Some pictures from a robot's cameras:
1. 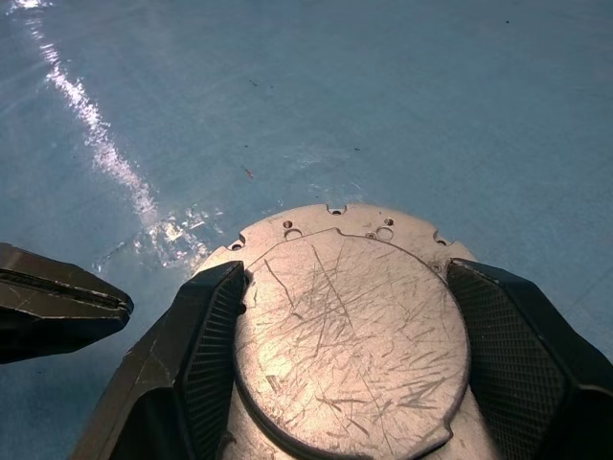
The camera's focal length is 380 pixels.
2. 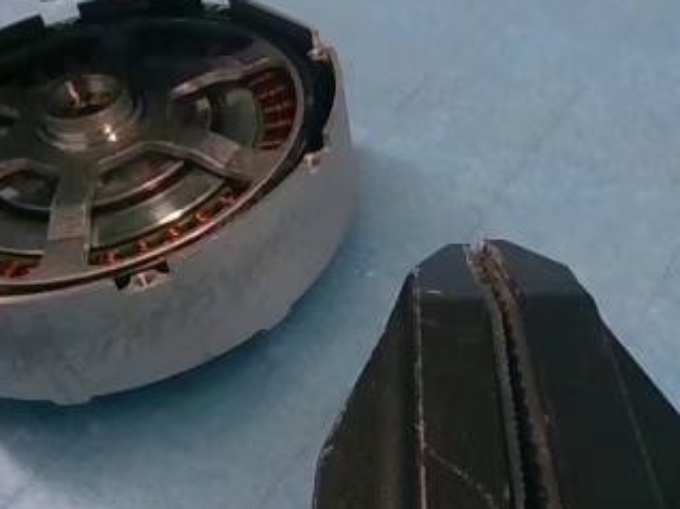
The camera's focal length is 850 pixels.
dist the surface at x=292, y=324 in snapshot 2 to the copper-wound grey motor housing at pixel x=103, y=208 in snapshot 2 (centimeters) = 4
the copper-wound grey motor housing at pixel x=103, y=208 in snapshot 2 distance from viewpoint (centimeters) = 15
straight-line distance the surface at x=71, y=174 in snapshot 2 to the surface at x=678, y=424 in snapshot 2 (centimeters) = 12
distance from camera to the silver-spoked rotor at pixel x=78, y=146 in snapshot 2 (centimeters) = 16
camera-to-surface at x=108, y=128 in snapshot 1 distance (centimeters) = 25
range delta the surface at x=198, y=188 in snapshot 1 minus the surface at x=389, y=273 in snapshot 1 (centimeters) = 11
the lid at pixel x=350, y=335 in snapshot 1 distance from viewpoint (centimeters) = 9
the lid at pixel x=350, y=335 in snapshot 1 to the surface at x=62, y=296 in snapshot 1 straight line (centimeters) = 8
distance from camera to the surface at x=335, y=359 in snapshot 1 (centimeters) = 8
